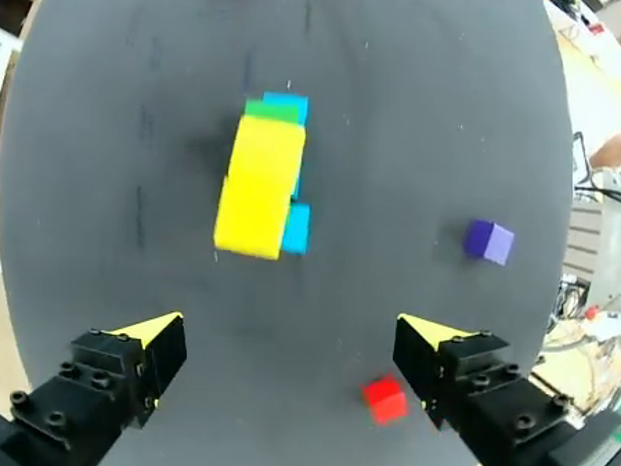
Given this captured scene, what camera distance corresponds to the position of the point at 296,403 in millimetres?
244

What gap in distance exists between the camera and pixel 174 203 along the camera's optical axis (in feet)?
0.68

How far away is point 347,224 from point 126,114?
0.20 m

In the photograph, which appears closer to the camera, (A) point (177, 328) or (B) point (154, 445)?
(A) point (177, 328)

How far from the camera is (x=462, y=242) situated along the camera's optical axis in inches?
9.31

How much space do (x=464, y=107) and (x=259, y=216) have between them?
8.45 inches

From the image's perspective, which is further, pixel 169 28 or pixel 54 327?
pixel 54 327

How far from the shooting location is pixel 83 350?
0.06m

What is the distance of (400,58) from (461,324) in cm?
25.1

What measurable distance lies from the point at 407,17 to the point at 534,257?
0.28 meters

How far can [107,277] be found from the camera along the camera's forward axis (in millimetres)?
210

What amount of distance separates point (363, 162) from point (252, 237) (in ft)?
0.41

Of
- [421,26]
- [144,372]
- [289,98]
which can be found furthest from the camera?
[421,26]

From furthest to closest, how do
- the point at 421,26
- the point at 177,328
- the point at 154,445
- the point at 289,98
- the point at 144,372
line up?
the point at 154,445 > the point at 421,26 > the point at 289,98 > the point at 177,328 > the point at 144,372

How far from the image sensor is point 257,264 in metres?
0.22

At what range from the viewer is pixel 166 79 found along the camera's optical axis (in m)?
0.19

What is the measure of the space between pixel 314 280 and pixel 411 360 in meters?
0.14

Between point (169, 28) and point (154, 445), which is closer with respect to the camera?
point (169, 28)

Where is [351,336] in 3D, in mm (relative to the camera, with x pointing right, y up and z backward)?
(36, -89, -238)

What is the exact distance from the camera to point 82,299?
20.9 centimetres

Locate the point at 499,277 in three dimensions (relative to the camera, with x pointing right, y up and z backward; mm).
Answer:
(192, -48, -247)

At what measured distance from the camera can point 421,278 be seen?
237mm

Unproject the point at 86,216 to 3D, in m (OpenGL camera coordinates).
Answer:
(-0.196, 0.011, -0.200)
